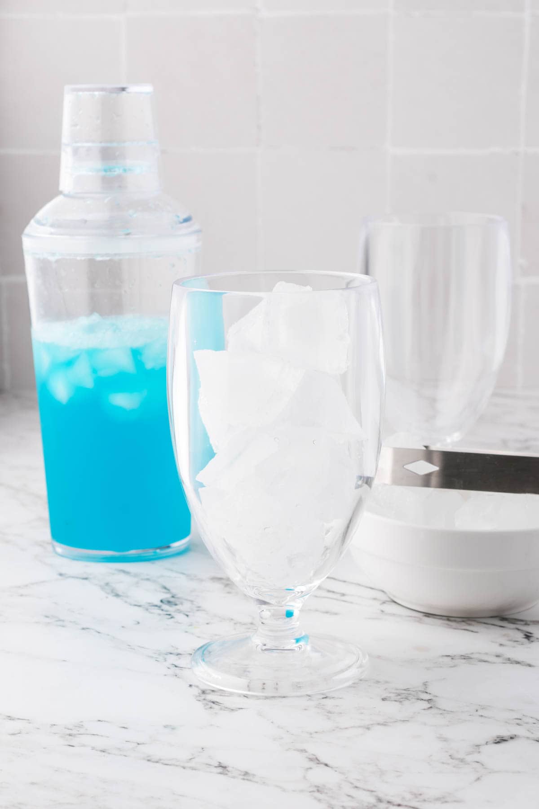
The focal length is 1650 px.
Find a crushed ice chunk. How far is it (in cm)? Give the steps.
Position in the image: (297, 327)
Endpoints: (230, 326), (346, 332)
Span in pixels = sqrt((346 - 230)^2 + (332 - 326)^2) = 116 px
Physical span ≈ 4.5 cm
Distance from the camera = focal length * physical span / span in pixels = 1650 * 4.5 / 116 = 64.0 cm
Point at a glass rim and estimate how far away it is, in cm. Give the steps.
Position in the image: (355, 277)
Endpoints: (172, 282), (376, 281)
Span in pixels = sqrt((376 - 172)^2 + (282 - 281)^2) = 204 px
Physical span ≈ 8.3 cm
Distance from the camera = focal length * physical span / span in pixels = 1650 * 8.3 / 204 = 67.1 cm
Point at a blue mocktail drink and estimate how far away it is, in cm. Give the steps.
Position in the image: (110, 331)
Endpoints: (107, 88), (110, 557)
Span in pixels = sqrt((110 - 107)^2 + (557 - 88)^2) = 469 px
Physical span ≈ 22.6 cm
Distance from the camera = focal length * physical span / span in pixels = 1650 * 22.6 / 469 = 79.5 cm
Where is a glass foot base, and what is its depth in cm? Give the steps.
Position in the image: (278, 666)
Endpoints: (191, 664), (365, 666)
Span in pixels = sqrt((365 - 191)^2 + (666 - 664)^2) = 174 px
Physical span ≈ 7.2 cm
Distance from the camera = focal length * physical span / span in pixels = 1650 * 7.2 / 174 = 68.3 cm
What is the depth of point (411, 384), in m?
0.863
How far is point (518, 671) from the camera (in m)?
0.682
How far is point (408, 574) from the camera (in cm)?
71.9
